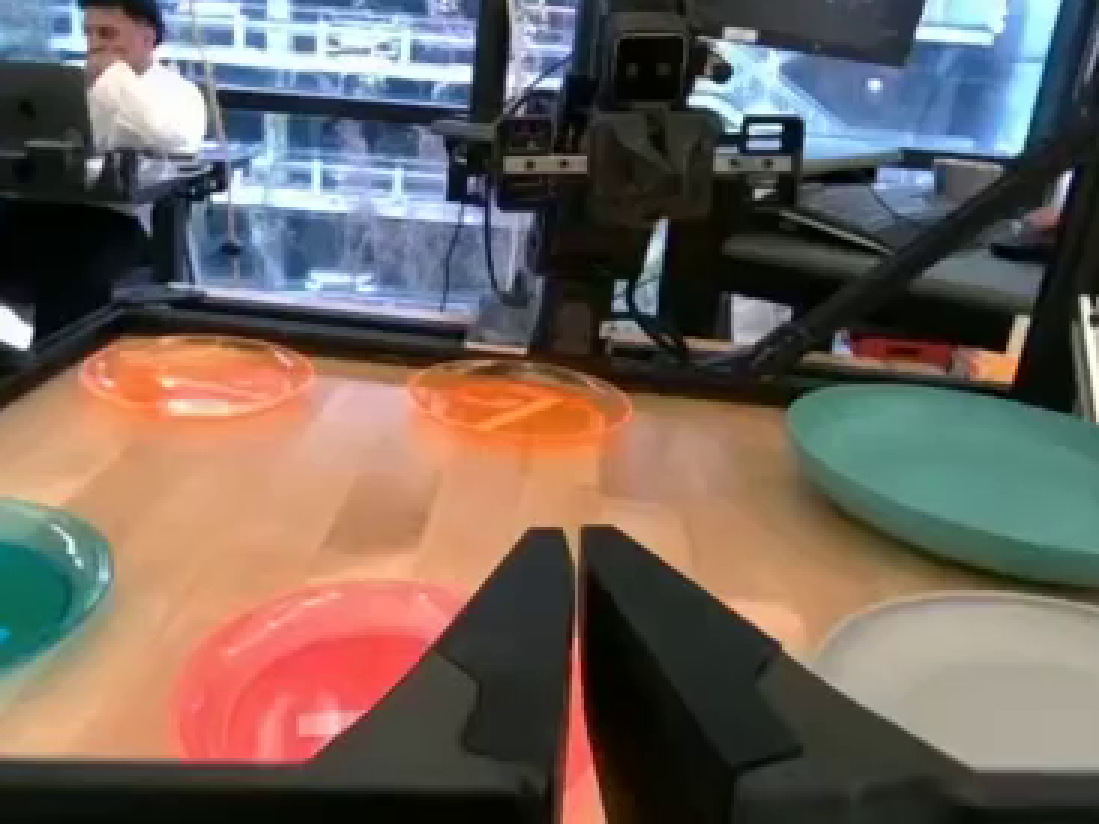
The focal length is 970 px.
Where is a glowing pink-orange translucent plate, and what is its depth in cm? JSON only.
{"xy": [184, 376], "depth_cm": 70.4}
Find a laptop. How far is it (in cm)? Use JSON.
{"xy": [25, 97], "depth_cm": 221.8}
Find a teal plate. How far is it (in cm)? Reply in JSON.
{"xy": [1037, 495], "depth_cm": 60.9}
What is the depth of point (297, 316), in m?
0.834
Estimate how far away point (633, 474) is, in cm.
61.3
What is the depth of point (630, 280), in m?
0.746
